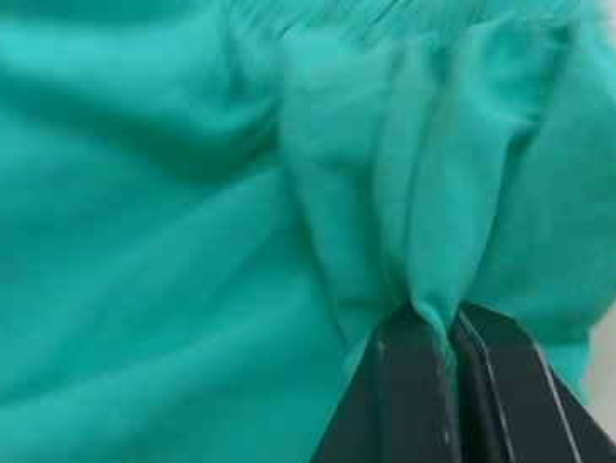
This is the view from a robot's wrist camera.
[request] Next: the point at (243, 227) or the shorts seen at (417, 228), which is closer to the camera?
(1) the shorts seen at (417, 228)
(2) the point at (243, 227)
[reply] (1)
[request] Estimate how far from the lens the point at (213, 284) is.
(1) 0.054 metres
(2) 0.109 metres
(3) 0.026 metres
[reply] (2)
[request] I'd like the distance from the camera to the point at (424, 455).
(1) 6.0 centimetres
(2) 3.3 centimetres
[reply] (1)
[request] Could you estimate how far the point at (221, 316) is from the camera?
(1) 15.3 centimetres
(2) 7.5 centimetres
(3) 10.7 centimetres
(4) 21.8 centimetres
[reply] (3)
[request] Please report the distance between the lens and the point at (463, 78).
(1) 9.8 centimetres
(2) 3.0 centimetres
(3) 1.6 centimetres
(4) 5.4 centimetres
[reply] (1)
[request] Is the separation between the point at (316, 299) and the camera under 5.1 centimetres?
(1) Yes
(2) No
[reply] (2)
